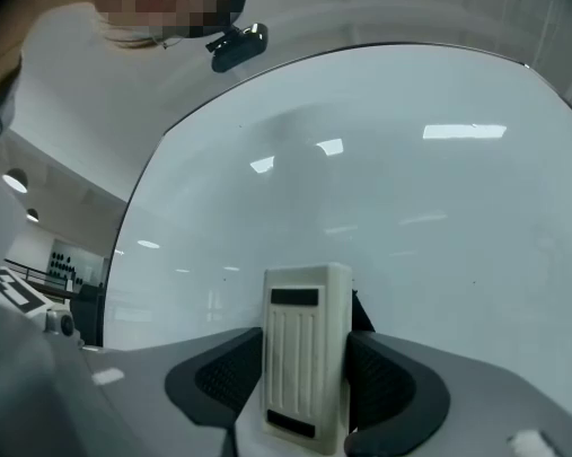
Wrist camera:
depth to the pale ribbed block at (306, 357) (cm):
7.7
nearer item, the point at (274, 277) vs the point at (353, 161):
point at (274, 277)
the point at (218, 219) depth (from camera) (cm):
22.5
the point at (427, 293) camera range (cm):
9.8
the point at (236, 150) or the point at (302, 332) in front:
point at (302, 332)
